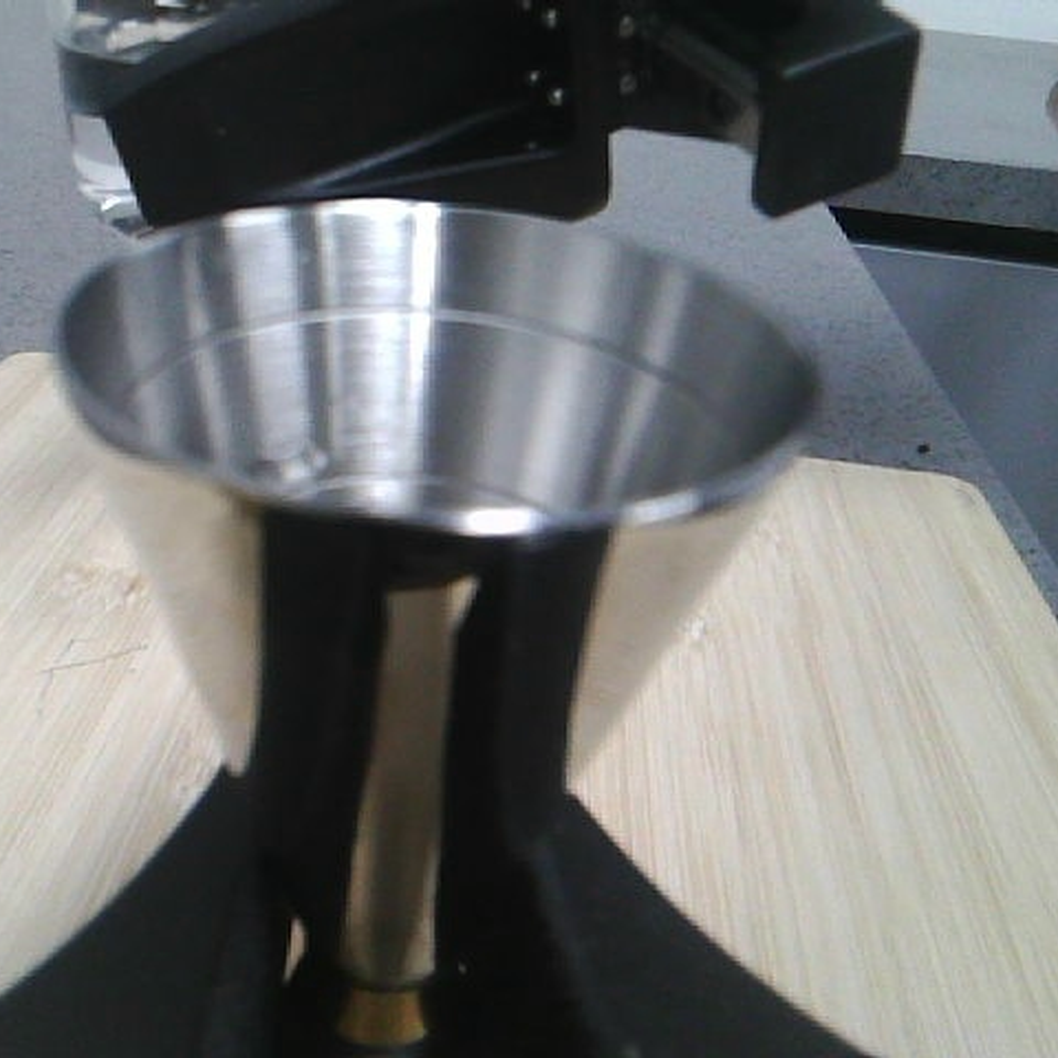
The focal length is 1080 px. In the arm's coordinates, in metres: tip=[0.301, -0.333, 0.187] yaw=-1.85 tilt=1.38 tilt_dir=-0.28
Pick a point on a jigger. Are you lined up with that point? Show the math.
Jigger: pixel (435, 457)
Where the gripper would land if lowered straight down: (385, 793)
Error right in the image ≈ 0.003 m
Error up in the image ≈ -0.004 m
Image right, in the arm's axes = (cos(yaw), sin(yaw)) = (cos(-1.85), sin(-1.85)) = (-0.276, -0.961)
Image up, in the arm's axes = (-sin(yaw), cos(yaw)) = (0.961, -0.276)
Move = error right * image right + error up * image up = 0.003 * (-0.276, -0.961) + (-0.004) * (0.961, -0.276) = (-0.005, -0.002) m
New position = tip + move = (0.301, -0.333) + (-0.005, -0.002) = (0.296, -0.335) m
Distance to move = sqrt((-0.005)^2 + (-0.002)^2) = 0.005 m
Lined up (within 0.02 m)? 0.005 < 0.02, so yes
